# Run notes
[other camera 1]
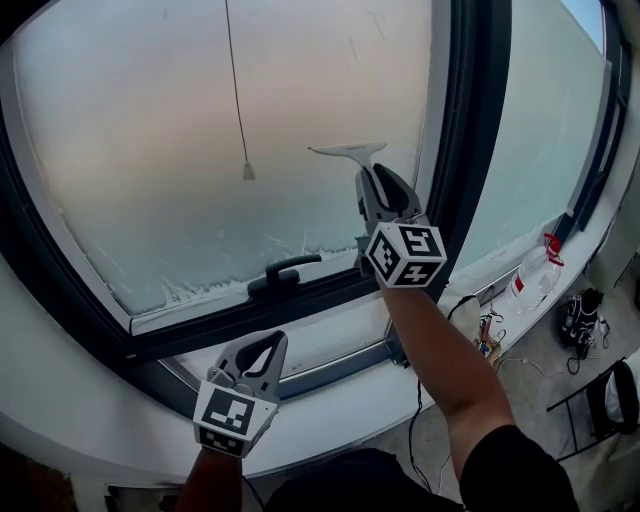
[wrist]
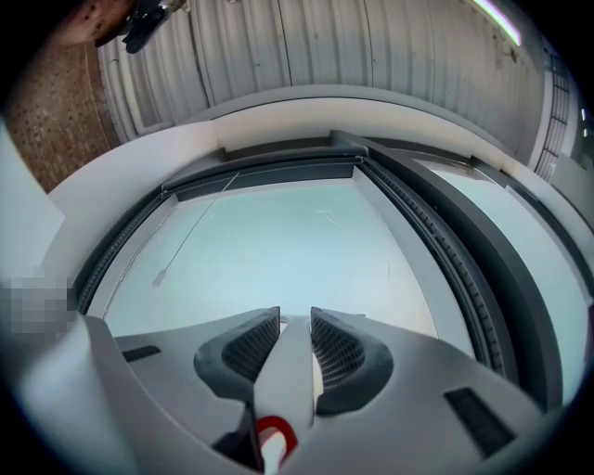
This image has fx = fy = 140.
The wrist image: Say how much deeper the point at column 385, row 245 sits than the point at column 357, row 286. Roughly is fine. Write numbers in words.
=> Five centimetres.
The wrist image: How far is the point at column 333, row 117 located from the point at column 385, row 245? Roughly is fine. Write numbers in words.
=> One hundred eleven centimetres.
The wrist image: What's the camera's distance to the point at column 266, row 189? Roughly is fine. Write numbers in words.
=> Forty-eight centimetres.
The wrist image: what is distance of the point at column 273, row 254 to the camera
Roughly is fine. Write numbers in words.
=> Twenty-seven centimetres.
